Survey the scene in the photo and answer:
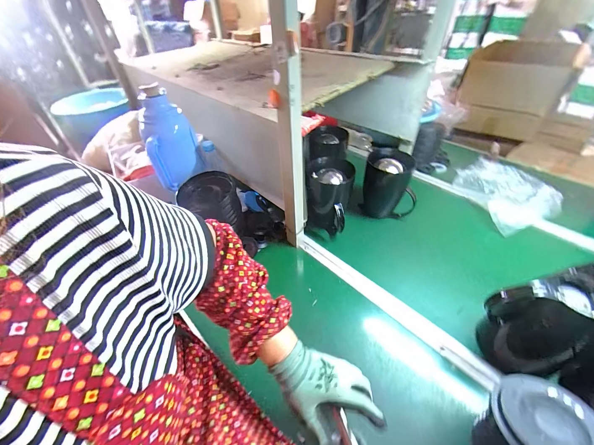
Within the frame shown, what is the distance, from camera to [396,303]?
58.7 cm

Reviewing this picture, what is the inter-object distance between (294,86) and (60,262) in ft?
1.34

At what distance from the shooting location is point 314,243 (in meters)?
0.73

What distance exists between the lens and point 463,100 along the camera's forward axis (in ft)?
4.98

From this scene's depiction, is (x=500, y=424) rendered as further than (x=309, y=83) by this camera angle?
No

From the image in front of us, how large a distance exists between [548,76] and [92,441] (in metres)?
1.83

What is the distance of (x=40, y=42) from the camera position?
6.111 ft

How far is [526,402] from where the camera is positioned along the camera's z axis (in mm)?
361

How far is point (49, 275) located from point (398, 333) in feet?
1.87

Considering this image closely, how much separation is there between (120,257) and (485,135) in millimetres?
1893

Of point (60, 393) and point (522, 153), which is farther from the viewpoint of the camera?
point (522, 153)

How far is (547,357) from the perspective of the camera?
1.468 ft

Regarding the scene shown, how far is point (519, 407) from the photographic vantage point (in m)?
0.35

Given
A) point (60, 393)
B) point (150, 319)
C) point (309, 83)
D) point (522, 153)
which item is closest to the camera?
point (60, 393)

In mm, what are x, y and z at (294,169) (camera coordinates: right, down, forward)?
(-5, -122, 592)

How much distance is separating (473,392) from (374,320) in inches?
8.05

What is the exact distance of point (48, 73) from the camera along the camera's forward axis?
1.97 m

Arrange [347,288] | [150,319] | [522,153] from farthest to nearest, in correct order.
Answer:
1. [522,153]
2. [347,288]
3. [150,319]

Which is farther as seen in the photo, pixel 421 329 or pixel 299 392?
pixel 421 329

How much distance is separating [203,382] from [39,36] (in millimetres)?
2686

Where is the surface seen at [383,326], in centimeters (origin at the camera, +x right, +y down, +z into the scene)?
(18.6, 22.4, 55.8)

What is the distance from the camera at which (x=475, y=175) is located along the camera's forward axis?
0.84 m

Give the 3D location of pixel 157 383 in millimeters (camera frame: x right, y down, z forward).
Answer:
(-116, 134, 215)
